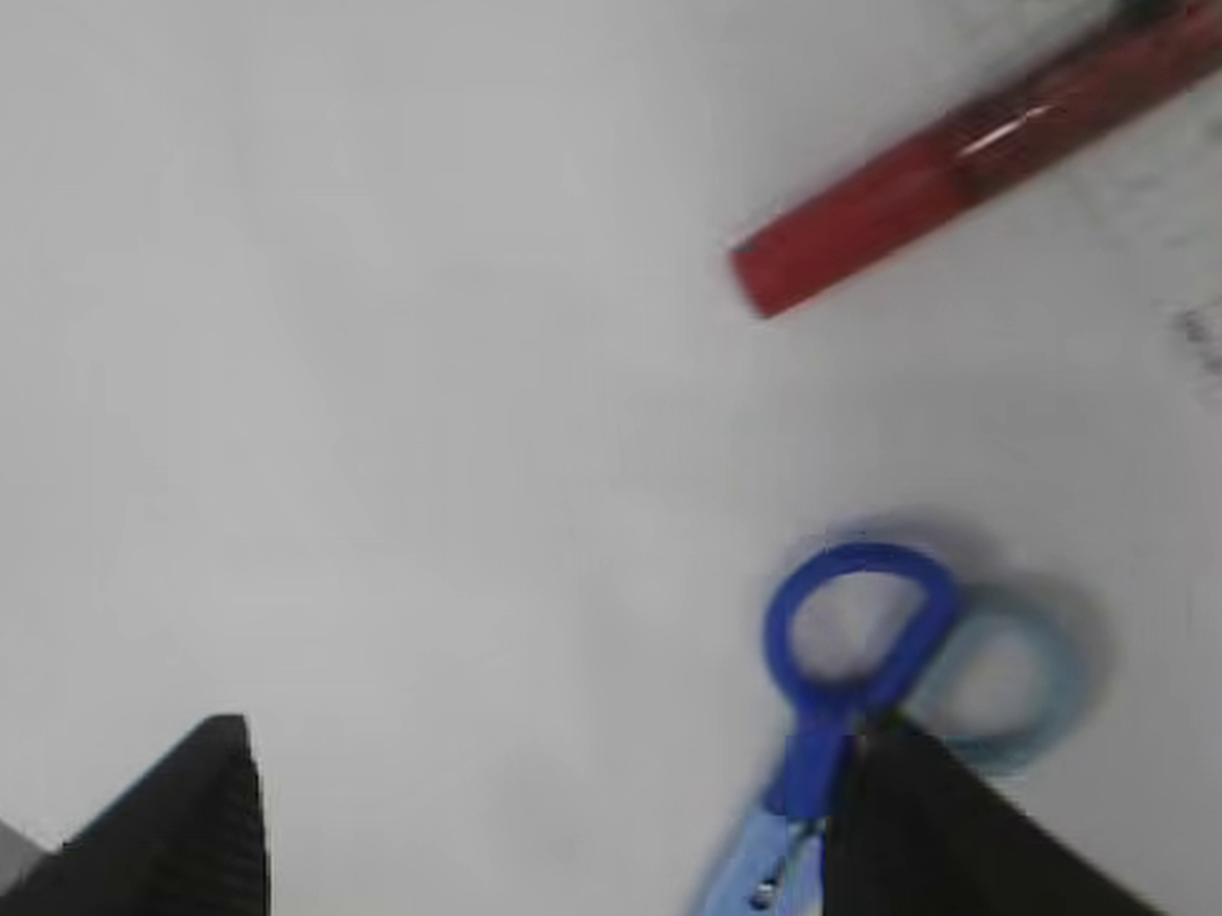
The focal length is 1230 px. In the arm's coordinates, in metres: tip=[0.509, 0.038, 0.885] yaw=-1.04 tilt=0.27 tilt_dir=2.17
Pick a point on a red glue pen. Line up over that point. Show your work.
Red glue pen: at (997, 144)
Spot straight below the gripper: (680, 401)
Gap right in the image ≈ 0.043 m
Gap up in the image ≈ 0.046 m
Image right, in the arm's axes = (cos(yaw), sin(yaw)) = (cos(-1.04), sin(-1.04)) = (0.506, -0.862)
Image up, in the arm's axes = (-sin(yaw), cos(yaw)) = (0.862, 0.506)
Move = gap right × image right + gap up × image up = 0.043 × (0.506, -0.862) + 0.046 × (0.862, 0.506) = (0.061, -0.014) m
Target = tip + move = (0.509, 0.038) + (0.061, -0.014) = (0.570, 0.024) m
Length of the move = √(0.061² + (-0.014)²) = 0.063 m
Lined up before moving (within 0.02 m)? 0.063 ≥ 0.02, so no
